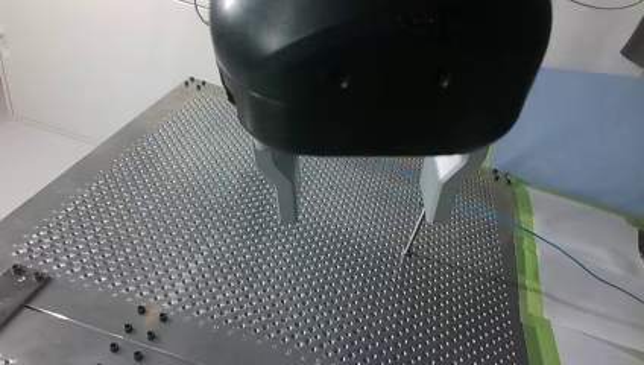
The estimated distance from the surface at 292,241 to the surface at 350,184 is 0.222 meters.
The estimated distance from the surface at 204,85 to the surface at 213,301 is 0.673 meters.
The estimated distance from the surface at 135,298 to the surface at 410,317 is 0.389 meters.
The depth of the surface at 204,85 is 1.141 meters.
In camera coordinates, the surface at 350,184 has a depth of 0.937 meters.
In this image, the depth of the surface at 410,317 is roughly 0.693 meters.
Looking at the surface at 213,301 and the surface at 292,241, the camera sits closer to the surface at 213,301.
